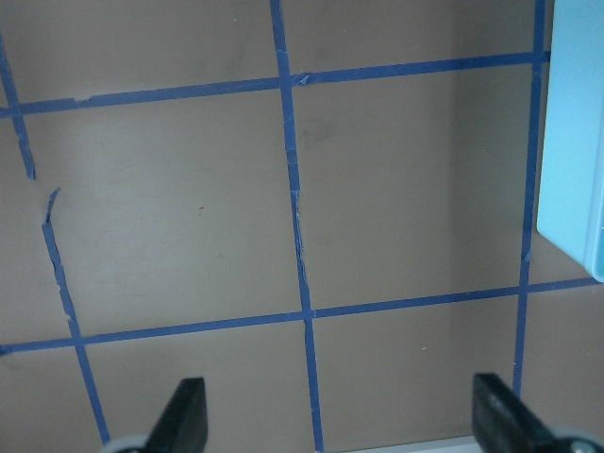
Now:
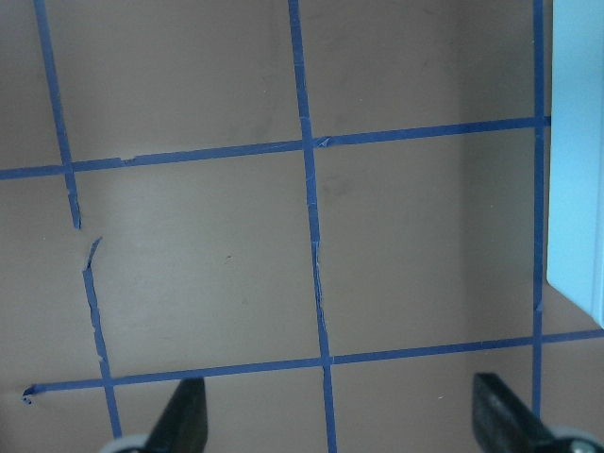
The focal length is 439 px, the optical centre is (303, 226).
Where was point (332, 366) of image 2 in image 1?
[314, 320]
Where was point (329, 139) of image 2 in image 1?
[309, 76]
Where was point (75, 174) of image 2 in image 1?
[25, 117]
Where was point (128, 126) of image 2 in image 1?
[81, 62]
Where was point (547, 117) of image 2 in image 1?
[547, 52]
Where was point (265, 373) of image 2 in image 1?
[244, 328]
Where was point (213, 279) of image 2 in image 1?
[186, 232]
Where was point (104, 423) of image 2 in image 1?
[77, 382]
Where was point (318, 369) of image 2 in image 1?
[299, 323]
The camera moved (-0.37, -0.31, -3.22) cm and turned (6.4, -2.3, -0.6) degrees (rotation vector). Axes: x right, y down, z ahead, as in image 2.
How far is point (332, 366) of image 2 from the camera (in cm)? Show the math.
Same point in image 1: (314, 320)
Lens distortion: small
With the camera's turn undone = (314, 320) rotated by (-6.4, 2.3, 0.6) degrees = (331, 373)
Shift in y = 373 - 366 = 7 px, too small to triangulate
Estimated depth ≈ 49.5 cm
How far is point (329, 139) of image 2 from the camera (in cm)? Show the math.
Same point in image 1: (309, 76)
Lens distortion: small
With the camera's turn undone = (309, 76) rotated by (-6.4, 2.3, 0.6) degrees = (327, 129)
Shift in y = 129 - 139 = -10 px
Pixels from centre = 129 - 226 = -97 px
Depth = (focal length * move down - pixels from centre * move ahead) / shift = (439 * (-0.31) - (-97) * (-3.22)) / (-10) = (-136.09 - 312.34) / (-10) = -448.43 / (-10) = 44.8 cm
